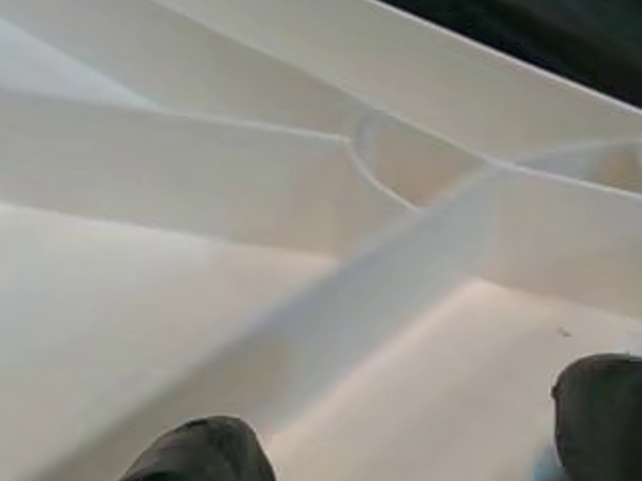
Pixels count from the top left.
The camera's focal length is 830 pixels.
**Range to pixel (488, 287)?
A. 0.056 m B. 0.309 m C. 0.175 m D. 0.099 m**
C

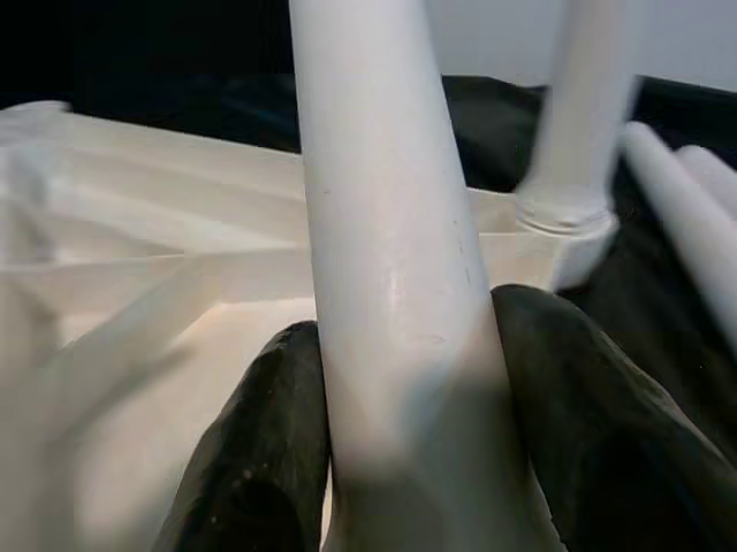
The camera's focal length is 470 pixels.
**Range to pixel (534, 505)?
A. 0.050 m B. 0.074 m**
B

